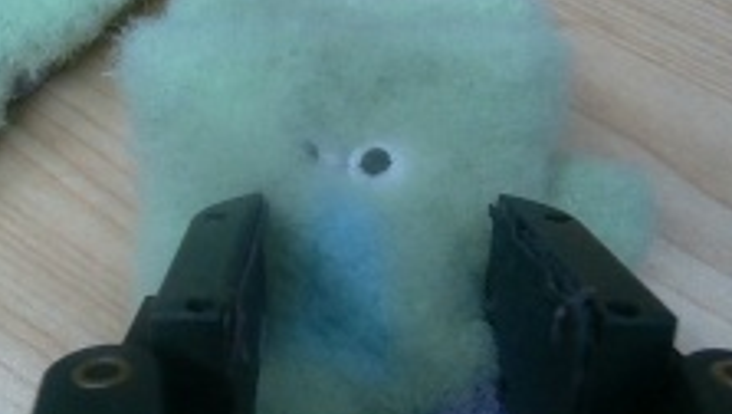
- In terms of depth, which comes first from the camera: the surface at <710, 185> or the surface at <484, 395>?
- Going with the surface at <484, 395>.
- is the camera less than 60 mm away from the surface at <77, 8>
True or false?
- False.
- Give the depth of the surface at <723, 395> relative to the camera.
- That's 64 mm.
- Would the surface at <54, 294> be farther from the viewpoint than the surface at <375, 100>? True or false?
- True.
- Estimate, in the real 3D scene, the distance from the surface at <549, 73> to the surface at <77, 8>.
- That's roughly 82 mm.
